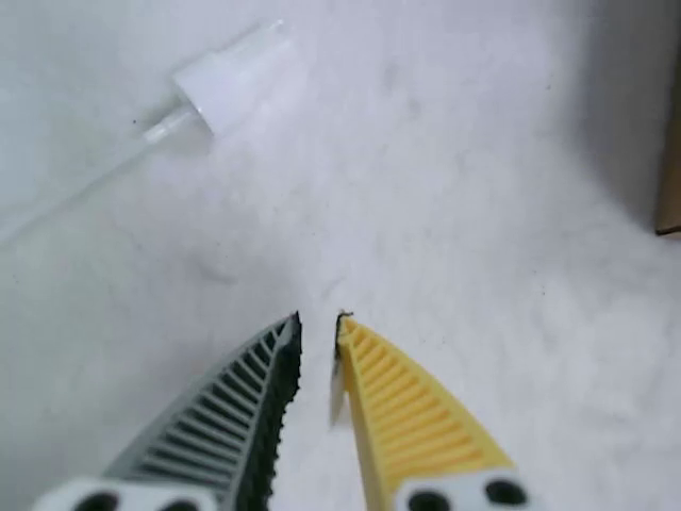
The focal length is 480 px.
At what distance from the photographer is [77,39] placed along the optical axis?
0.192 m

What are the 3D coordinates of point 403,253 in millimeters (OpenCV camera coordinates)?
(23, -1, 175)

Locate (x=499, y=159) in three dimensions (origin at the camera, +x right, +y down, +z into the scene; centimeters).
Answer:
(6.0, -3.7, 18.4)

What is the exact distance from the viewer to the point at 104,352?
0.166 metres

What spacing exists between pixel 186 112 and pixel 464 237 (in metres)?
0.116

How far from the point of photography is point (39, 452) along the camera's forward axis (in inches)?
6.22

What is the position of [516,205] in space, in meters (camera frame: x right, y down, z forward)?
(0.065, -0.019, 0.180)

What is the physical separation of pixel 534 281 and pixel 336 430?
0.088 m

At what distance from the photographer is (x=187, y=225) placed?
0.176 m

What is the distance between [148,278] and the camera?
17.2 cm

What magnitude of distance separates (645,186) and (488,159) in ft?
0.196

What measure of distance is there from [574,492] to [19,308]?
0.651ft

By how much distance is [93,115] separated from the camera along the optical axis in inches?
7.28

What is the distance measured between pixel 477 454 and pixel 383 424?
0.018 m

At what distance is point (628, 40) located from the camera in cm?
19.7

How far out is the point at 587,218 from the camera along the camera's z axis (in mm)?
179

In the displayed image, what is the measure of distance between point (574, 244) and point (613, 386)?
5.1 cm

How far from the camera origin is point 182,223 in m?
0.176
